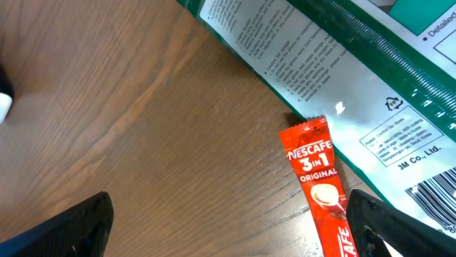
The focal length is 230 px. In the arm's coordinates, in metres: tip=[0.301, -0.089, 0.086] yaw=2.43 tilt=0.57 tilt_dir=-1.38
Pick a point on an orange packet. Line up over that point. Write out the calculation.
Orange packet: at (306, 138)
Going straight down, the gripper lands at: (282, 162)
Gap right in the picture ≈ 0.020 m
Gap up in the picture ≈ 0.023 m
Picture right, in the arm's axes = (cos(yaw), sin(yaw)) = (cos(2.43), sin(2.43)) = (-0.757, 0.653)
Picture up, in the arm's axes = (-sin(yaw), cos(yaw)) = (-0.653, -0.757)
Move = gap right × picture right + gap up × picture up = 0.020 × (-0.757, 0.653) + 0.023 × (-0.653, -0.757) = (-0.030, -0.004) m
Goal = tip + move = (0.301, -0.089) + (-0.030, -0.004) = (0.271, -0.093) m
Distance to move = √((-0.030)² + (-0.004)²) = 0.030 m
Lined up before the move (within 0.02 m)? 0.030 ≥ 0.02, so no
